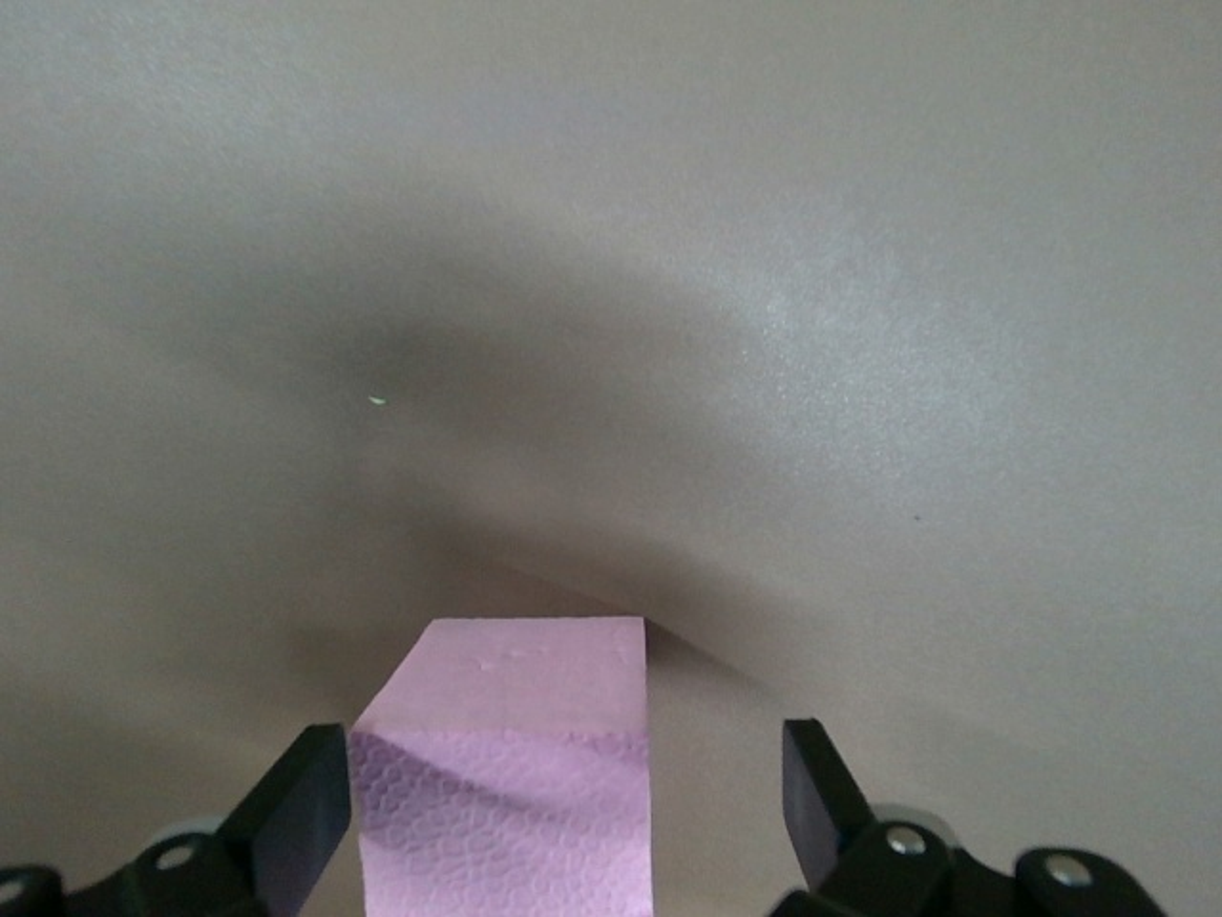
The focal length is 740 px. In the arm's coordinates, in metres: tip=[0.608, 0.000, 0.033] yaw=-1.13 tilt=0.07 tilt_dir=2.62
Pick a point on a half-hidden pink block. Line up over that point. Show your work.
Half-hidden pink block: at (512, 772)
Spot straight below the gripper: (566, 730)
Error right in the picture ≈ -0.006 m
Error up in the picture ≈ 0.005 m (as if seen from straight overhead; perspective puts the point's pixel below the landing spot)
Picture right, in the arm's axes = (cos(yaw), sin(yaw)) = (cos(-1.13), sin(-1.13)) = (0.427, -0.904)
Picture up, in the arm's axes = (-sin(yaw), cos(yaw)) = (0.904, 0.427)
Move = error right × picture right + error up × picture up = -0.006 × (0.427, -0.904) + 0.005 × (0.904, 0.427) = (0.002, 0.008) m
New position = tip + move = (0.608, 0.000) + (0.002, 0.008) = (0.610, 0.008) m
Length of the move = √(0.002² + 0.008²) = 0.008 m
Lined up before moving (within 0.02 m)? 0.008 < 0.02, so yes
